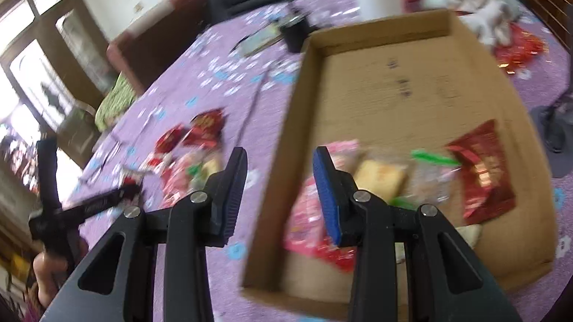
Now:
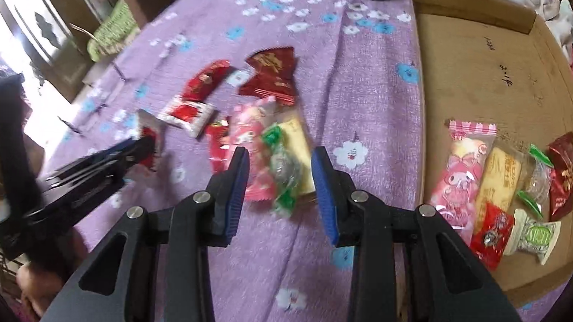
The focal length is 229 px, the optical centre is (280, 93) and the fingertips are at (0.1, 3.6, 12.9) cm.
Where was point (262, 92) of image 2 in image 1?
[198, 143]
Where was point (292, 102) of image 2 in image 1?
[214, 147]
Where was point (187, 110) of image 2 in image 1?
[156, 161]
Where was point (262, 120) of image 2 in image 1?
[190, 160]
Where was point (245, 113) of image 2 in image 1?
[183, 157]
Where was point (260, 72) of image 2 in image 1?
[193, 129]
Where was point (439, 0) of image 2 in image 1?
[338, 40]
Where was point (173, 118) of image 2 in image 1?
[147, 167]
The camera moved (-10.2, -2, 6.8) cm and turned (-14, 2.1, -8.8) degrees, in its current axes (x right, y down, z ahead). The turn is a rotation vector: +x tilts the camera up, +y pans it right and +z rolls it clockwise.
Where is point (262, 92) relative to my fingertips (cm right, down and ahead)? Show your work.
In image 1: (198, 143)
Lens distortion: too large to triangulate
Depth ≈ 20.0 cm
Right of the camera = (x - centre x) · depth / focal length = (262 - 280) · 20.0 / 229 = -1.6 cm
Down from the camera = (y - centre y) · depth / focal length = (92 - 93) · 20.0 / 229 = -0.1 cm
From the fingertips = (right, down, depth) - fingertips = (-1.6, -0.1, 20.0) - (0.1, 3.6, 12.9) = (-1.7, -3.7, 7.1) cm
Between the fingers? no
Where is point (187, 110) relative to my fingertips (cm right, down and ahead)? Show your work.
In image 1: (156, 161)
Lens distortion: too large to triangulate
Depth ≈ 22.0 cm
Right of the camera ≈ -9.5 cm
Down from the camera ≈ 1.8 cm
From the fingertips = (right, down, depth) - fingertips = (-9.5, 1.8, 22.0) - (0.1, 3.6, 12.9) = (-9.6, -1.8, 9.1) cm
Between the fingers? no
